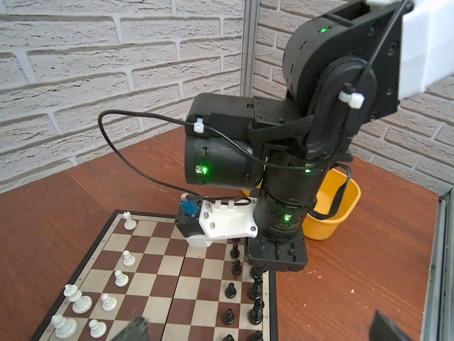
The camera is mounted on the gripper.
How should the gripper move sideways to line up with the board at (180, 277): to the left or to the right?
A: left
B: right
-> A
Would moving the gripper ahead by 0.3 metres carry its fingertips past the board at (180, 277)?
A: No
B: Yes
-> B
